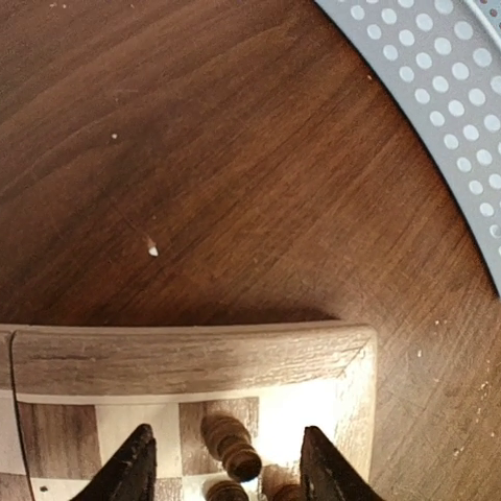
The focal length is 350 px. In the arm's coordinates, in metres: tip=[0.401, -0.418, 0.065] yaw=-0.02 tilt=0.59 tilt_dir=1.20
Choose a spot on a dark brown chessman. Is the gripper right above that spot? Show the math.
Dark brown chessman: pixel (227, 437)
Going straight down, the gripper lands at: (213, 418)
Error right in the image ≈ 0.003 m
Error up in the image ≈ -0.005 m
Image right, in the arm's axes = (cos(yaw), sin(yaw)) = (cos(-0.02), sin(-0.02)) = (1.000, -0.020)
Image up, in the arm's axes = (-sin(yaw), cos(yaw)) = (0.020, 1.000)
Move = error right × image right + error up × image up = 0.003 × (1.000, -0.020) + (-0.005) × (0.020, 1.000) = (0.003, -0.005) m
Goal = tip + move = (0.401, -0.418) + (0.003, -0.005) = (0.404, -0.423) m
Distance to move = √(0.003² + (-0.005)²) = 0.006 m
Lined up (within 0.02 m)? 0.006 < 0.02, so yes
